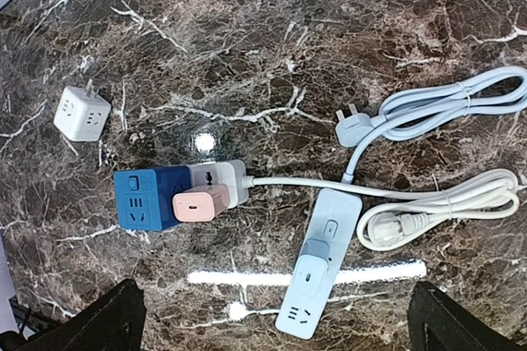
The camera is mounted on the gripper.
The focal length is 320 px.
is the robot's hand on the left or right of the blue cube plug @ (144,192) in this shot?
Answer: Right
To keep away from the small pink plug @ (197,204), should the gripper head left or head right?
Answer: Right
